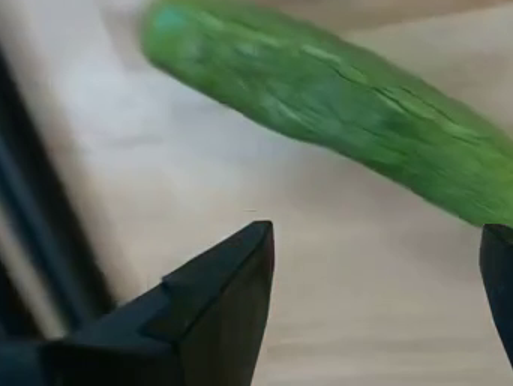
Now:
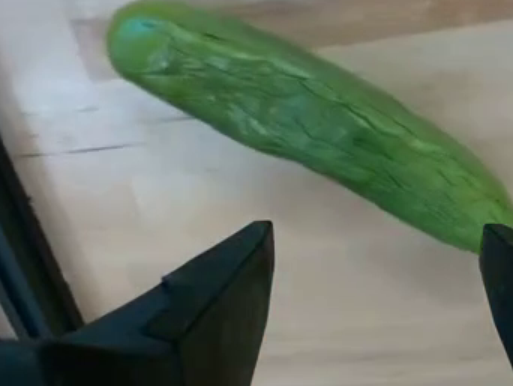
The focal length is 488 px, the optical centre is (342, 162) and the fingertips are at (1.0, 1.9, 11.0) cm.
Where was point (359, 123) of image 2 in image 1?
[391, 107]
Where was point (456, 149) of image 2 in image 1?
[491, 131]
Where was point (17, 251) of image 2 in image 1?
[56, 241]
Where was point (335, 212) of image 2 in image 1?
[366, 197]
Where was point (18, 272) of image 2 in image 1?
[58, 262]
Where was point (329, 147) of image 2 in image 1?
[361, 132]
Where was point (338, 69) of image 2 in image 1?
[368, 53]
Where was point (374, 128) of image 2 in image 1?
[407, 112]
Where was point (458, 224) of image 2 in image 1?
[492, 207]
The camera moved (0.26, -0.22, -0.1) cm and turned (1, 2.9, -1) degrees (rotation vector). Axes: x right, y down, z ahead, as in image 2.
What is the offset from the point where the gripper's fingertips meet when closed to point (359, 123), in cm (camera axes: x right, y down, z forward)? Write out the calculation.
In image 1: (391, 107)
Lens distortion: small
Without the rotation = (391, 107) rotated by (-1, -2.9, 1) degrees = (367, 116)
Shift in x = 367 − 359 = 8 px, too small to triangulate
Estimated depth ≈ 15.4 cm
Right of the camera = (x − centre x) × depth / focal length = (359 − 342) × 15.4 / 488 = 0.5 cm
Down from the camera = (y − centre y) × depth / focal length = (123 − 162) × 15.4 / 488 = -1.2 cm
From the fingertips = (right, down, depth) − fingertips = (0.5, -1.2, 15.4) − (1.0, 1.9, 11.0) = (-0.5, -3.1, 4.4) cm
If I closed now, would that point be between the fingertips? no
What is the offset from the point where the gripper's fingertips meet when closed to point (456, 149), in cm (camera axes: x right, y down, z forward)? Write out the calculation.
In image 1: (491, 131)
Lens distortion: small
Without the rotation = (491, 131) rotated by (-1, -2.9, 1) degrees = (465, 142)
Shift in x = 465 − 456 = 9 px, too small to triangulate
Estimated depth ≈ 16.2 cm
Right of the camera = (x − centre x) × depth / focal length = (456 − 342) × 16.2 / 488 = 3.8 cm
Down from the camera = (y − centre y) × depth / focal length = (149 − 162) × 16.2 / 488 = -0.4 cm
From the fingertips = (right, down, depth) − fingertips = (3.8, -0.4, 16.2) − (1.0, 1.9, 11.0) = (2.8, -2.3, 5.2) cm
If I closed now, would that point be between the fingertips? no
